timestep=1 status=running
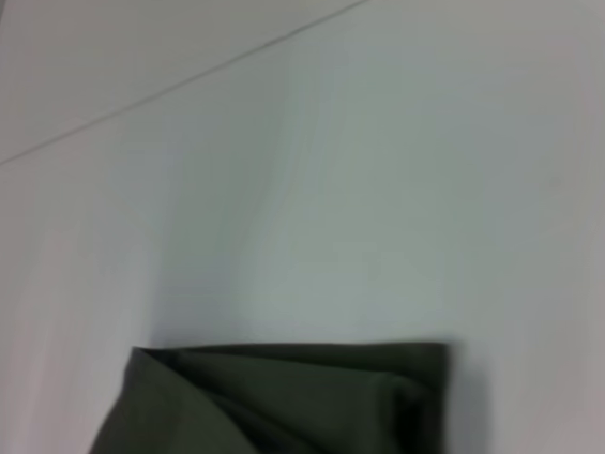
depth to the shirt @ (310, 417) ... 32.4 centimeters
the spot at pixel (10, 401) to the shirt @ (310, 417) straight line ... 37.7 centimeters
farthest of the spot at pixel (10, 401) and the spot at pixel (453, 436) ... the spot at pixel (10, 401)
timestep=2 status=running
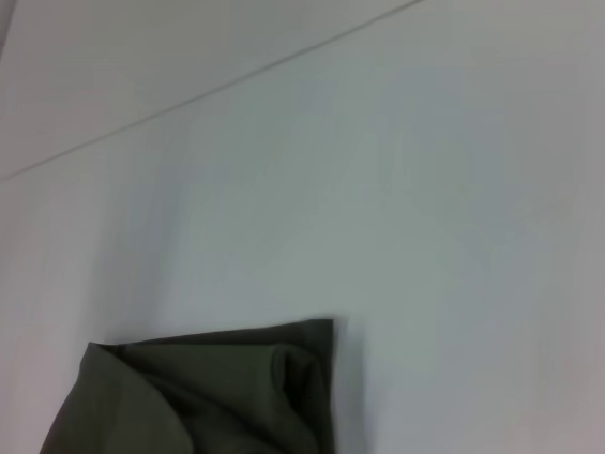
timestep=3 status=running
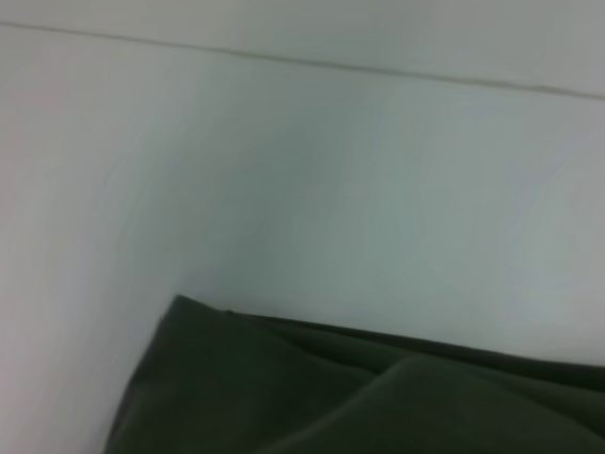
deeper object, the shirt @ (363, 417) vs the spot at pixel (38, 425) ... the spot at pixel (38, 425)
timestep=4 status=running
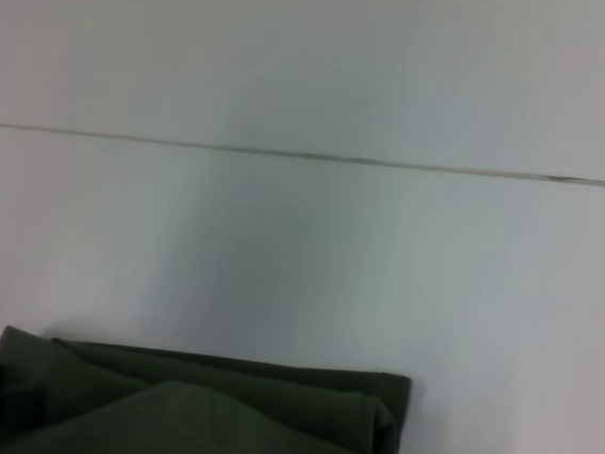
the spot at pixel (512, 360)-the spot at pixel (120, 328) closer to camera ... the spot at pixel (512, 360)
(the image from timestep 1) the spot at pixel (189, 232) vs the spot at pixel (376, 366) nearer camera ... the spot at pixel (376, 366)
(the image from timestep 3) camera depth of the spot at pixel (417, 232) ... 31.4 centimeters
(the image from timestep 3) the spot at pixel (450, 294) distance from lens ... 29.4 centimeters
